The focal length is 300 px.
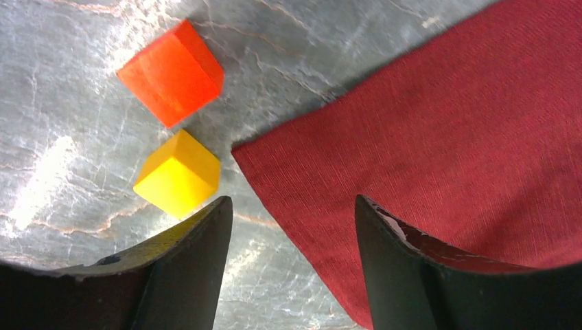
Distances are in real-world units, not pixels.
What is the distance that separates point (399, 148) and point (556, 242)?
0.502 feet

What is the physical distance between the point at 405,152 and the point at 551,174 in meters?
0.108

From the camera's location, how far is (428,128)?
0.515 feet

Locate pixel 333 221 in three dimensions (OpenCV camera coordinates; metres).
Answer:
(0.024, 0.035, 0.187)

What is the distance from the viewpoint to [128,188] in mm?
152

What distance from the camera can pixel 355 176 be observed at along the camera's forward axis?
0.169 meters

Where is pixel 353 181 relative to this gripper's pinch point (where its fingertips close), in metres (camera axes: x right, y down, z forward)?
(0.035, -0.010, 0.022)

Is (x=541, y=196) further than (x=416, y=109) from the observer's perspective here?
Yes

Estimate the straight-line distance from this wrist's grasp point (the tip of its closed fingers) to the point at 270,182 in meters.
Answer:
0.020

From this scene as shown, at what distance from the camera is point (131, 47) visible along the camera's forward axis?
115 mm

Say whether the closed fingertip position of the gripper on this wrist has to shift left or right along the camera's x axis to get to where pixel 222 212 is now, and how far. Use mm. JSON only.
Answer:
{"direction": "left", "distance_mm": 29}

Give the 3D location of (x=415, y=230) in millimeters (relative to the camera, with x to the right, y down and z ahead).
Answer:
(40, 21, 98)

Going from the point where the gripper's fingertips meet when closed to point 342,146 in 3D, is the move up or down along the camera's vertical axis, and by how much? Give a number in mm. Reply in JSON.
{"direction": "up", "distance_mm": 29}

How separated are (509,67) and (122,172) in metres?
0.197

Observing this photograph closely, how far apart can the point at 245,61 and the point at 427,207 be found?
0.146 m

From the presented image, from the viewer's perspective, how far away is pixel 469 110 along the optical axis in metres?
0.154

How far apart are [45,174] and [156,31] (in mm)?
91

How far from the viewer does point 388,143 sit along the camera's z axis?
15.9cm

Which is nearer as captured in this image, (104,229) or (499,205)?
(104,229)

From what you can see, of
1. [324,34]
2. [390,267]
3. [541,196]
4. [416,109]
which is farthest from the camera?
[541,196]

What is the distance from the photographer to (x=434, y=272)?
63mm

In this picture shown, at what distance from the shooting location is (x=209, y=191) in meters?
0.131

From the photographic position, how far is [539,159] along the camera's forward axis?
18.2cm

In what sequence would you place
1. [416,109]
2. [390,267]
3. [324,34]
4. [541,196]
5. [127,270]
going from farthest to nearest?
[541,196] > [416,109] > [324,34] > [390,267] > [127,270]

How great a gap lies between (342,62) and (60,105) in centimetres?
12.2

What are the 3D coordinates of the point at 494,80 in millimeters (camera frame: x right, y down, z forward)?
(99, -43, 146)

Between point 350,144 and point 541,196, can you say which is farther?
point 541,196
